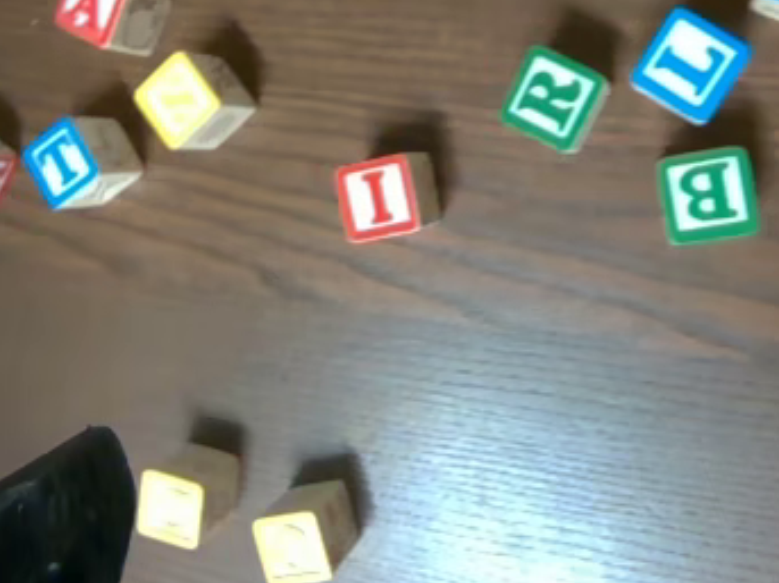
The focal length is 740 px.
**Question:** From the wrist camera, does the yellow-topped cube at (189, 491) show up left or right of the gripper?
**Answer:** left

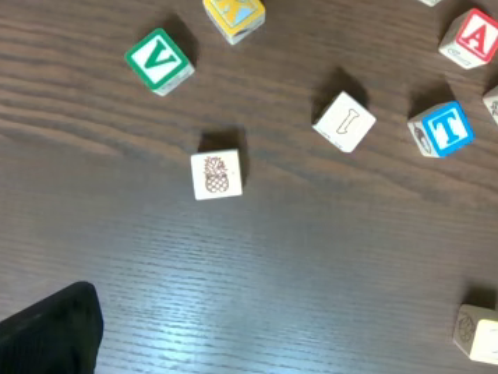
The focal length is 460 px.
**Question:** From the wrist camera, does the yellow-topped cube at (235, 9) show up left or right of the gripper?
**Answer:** left

